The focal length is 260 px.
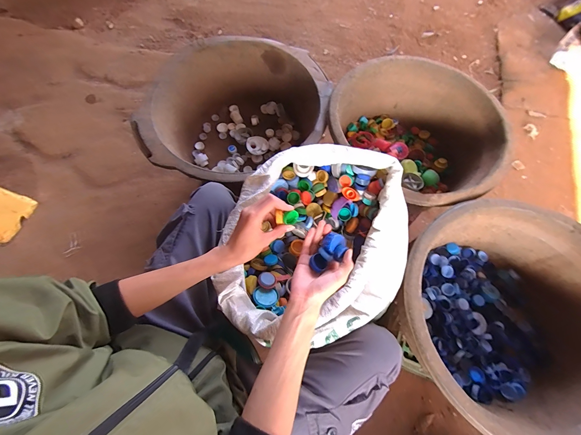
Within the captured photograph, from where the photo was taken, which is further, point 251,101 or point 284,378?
point 251,101

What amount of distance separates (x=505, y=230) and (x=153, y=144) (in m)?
0.987

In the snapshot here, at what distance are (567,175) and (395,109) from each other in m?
0.915

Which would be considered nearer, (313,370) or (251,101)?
(313,370)

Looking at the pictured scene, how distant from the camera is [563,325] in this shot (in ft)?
2.254

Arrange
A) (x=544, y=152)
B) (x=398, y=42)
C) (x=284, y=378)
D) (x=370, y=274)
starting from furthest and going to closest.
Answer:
(x=398, y=42)
(x=544, y=152)
(x=370, y=274)
(x=284, y=378)

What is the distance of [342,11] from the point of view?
1698 millimetres

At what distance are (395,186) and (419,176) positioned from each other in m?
0.390

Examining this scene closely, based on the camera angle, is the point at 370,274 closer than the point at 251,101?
Yes

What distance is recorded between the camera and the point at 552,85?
4.559 feet

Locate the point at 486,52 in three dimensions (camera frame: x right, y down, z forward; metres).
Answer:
(1.170, -0.987, 1.572)

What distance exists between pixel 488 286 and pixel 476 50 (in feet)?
5.132

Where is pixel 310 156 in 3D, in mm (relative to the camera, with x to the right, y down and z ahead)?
(42, -130, 562)

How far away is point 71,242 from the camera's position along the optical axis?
1.112 metres

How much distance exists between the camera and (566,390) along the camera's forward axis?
0.611m

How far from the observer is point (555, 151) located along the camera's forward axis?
125.2 centimetres

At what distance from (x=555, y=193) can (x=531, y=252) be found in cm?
70.0

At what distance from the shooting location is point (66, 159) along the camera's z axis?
4.312 ft

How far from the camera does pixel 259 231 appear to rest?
1.482 ft

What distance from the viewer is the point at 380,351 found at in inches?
19.70

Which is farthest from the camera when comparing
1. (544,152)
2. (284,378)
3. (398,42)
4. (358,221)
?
(398,42)

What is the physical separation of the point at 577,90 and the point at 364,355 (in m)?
1.854

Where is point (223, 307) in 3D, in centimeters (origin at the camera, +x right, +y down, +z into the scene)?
(-12.2, 16.2, 47.6)
